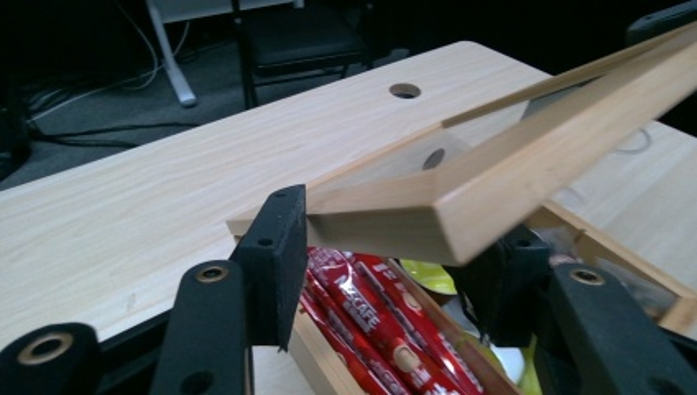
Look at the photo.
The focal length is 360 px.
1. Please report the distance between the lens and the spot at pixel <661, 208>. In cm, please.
That's 39.5 centimeters.
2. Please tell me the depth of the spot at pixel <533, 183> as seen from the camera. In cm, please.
Depth: 7.9 centimeters.
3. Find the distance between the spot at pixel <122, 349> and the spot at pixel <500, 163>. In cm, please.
8.1 centimeters
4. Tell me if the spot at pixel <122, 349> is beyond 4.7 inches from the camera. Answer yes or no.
no
